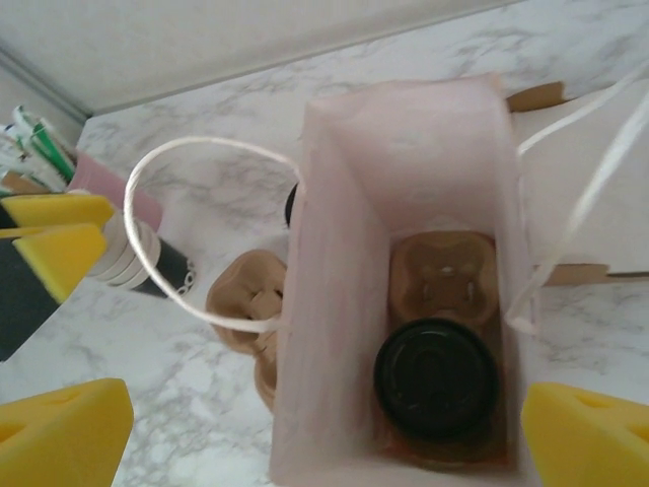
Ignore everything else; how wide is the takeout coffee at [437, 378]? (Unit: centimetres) about 8.8 centimetres
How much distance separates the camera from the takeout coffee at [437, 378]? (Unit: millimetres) about 277 millimetres
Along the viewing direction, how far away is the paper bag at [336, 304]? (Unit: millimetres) about 272 millimetres
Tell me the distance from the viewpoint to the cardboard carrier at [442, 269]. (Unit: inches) about 17.3 inches
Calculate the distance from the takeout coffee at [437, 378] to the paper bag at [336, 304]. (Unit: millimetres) about 89 millimetres
